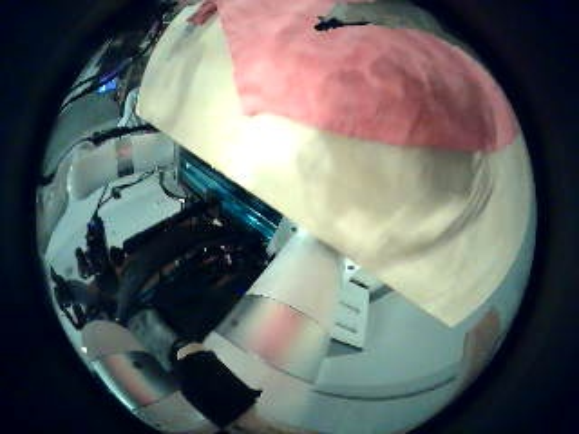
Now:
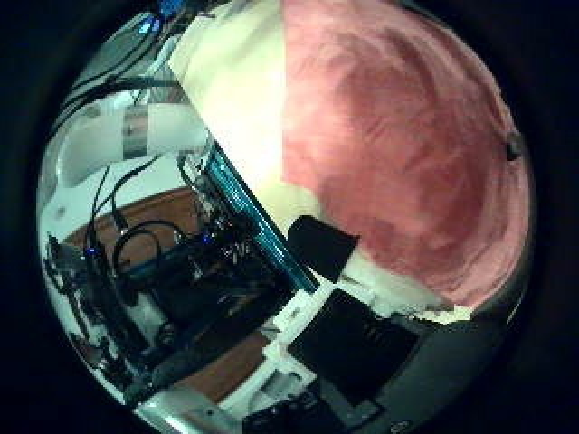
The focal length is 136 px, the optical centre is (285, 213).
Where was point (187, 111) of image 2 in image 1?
[157, 136]
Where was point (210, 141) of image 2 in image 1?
[176, 150]
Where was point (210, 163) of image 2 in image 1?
[181, 169]
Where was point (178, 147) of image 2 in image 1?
[156, 164]
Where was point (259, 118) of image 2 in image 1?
[191, 113]
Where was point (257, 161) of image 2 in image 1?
[195, 135]
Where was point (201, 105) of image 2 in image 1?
[164, 127]
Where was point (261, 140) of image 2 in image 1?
[194, 122]
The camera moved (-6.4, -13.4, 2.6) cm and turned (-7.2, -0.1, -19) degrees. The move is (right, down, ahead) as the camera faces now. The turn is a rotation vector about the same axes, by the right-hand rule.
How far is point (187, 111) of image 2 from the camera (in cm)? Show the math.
Same point in image 1: (157, 136)
Lens distortion: too large to triangulate
Depth ~ 17.0 cm
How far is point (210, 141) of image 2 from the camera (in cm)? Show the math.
Same point in image 1: (176, 150)
Lens distortion: too large to triangulate
Depth ~ 22.0 cm
